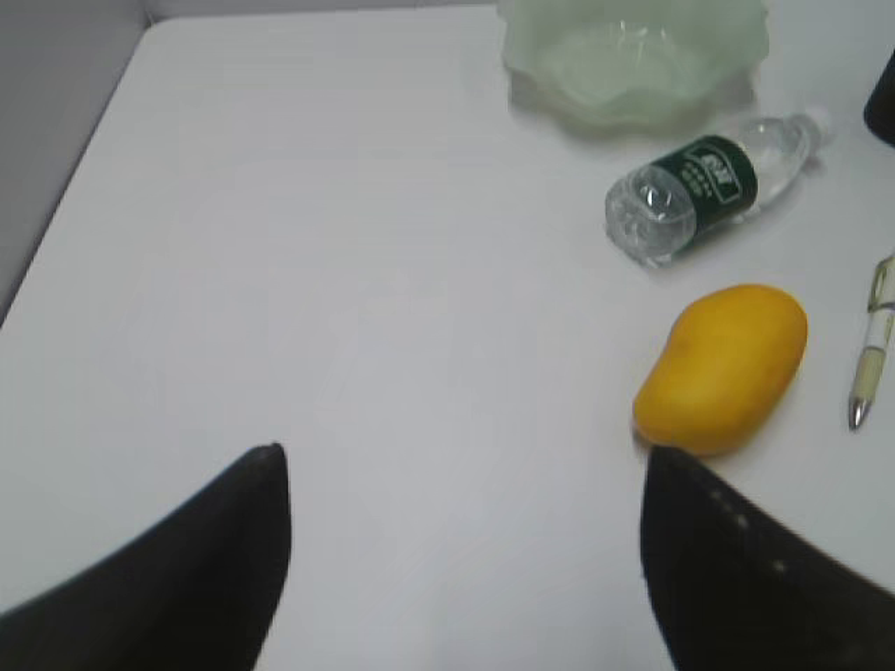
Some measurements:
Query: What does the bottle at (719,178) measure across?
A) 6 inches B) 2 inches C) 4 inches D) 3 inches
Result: B)
